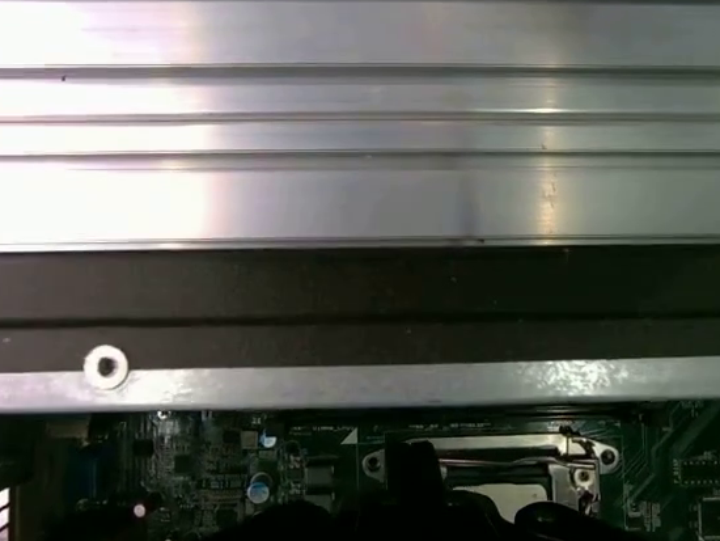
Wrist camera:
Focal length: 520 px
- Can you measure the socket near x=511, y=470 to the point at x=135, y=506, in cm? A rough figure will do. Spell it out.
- fifteen centimetres
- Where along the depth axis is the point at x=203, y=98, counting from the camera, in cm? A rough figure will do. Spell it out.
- twenty-three centimetres
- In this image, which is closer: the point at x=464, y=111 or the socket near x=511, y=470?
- the socket near x=511, y=470
